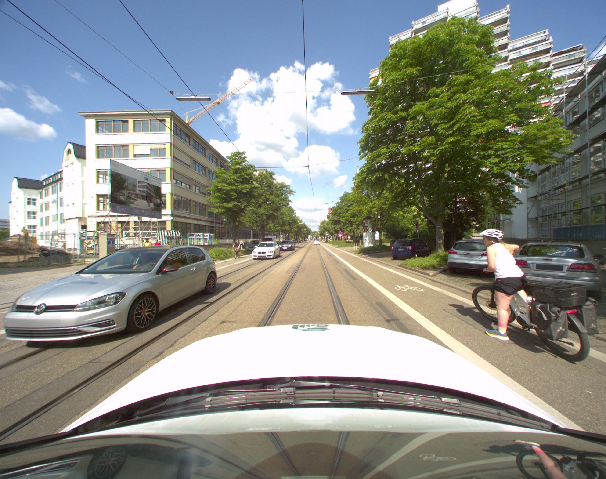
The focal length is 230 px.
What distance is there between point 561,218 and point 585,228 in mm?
7407

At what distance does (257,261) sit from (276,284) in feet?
28.9

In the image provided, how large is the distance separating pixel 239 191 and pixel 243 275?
16.9 meters

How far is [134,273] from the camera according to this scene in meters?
4.24

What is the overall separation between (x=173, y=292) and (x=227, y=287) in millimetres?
2594

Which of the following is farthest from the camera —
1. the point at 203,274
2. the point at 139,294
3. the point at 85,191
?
the point at 85,191

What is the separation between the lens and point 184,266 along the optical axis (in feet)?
16.4

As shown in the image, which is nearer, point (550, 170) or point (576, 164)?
point (576, 164)

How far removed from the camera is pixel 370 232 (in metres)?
29.7

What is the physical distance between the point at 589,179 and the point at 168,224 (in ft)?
143

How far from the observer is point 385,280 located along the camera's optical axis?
8.22m

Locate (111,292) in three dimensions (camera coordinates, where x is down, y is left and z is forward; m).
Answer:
(0.86, 3.11, 3.61)

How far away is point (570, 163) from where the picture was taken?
17.6 m

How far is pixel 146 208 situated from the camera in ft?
59.8

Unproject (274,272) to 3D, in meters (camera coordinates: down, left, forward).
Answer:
(1.57, 1.51, 10.55)

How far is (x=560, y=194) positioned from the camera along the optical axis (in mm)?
18808

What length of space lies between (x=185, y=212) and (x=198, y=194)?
440cm

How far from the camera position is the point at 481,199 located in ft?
53.0

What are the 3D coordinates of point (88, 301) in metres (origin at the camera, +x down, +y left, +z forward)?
(1.02, 3.54, 3.67)

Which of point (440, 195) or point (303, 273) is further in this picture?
point (440, 195)

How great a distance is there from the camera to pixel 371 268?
39.3 feet

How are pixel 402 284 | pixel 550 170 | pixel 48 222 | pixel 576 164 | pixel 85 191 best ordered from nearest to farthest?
pixel 402 284 < pixel 576 164 < pixel 550 170 < pixel 85 191 < pixel 48 222

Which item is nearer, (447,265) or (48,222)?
(447,265)
